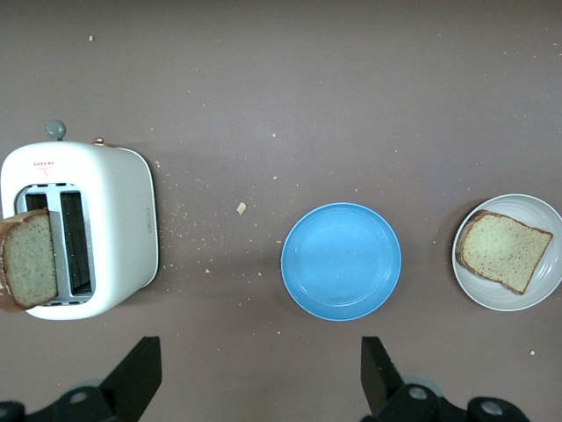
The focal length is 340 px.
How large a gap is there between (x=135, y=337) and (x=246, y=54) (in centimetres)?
51.3

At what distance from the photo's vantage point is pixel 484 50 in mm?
552

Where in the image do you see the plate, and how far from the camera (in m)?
(536, 287), 0.579 m

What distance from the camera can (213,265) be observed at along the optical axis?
1.899 ft

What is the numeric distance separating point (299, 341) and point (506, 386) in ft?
1.262

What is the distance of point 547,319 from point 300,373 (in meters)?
0.449

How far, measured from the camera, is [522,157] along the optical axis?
571 millimetres

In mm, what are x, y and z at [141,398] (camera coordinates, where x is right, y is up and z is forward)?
(-55, -71, 130)

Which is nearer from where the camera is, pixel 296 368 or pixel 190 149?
pixel 190 149

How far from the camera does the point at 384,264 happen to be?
1.882ft

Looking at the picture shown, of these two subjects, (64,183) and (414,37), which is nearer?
(64,183)

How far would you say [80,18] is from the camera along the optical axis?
53.6cm

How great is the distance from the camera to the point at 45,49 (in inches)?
21.23

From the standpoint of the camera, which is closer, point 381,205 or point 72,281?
point 72,281

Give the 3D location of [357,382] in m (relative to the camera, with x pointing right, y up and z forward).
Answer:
(0.132, -0.300, 0.605)

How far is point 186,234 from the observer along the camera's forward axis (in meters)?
0.572

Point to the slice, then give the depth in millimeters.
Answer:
(504, 251), 559 millimeters

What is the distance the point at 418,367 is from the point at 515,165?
1.278 ft

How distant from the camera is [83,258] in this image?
0.451 m
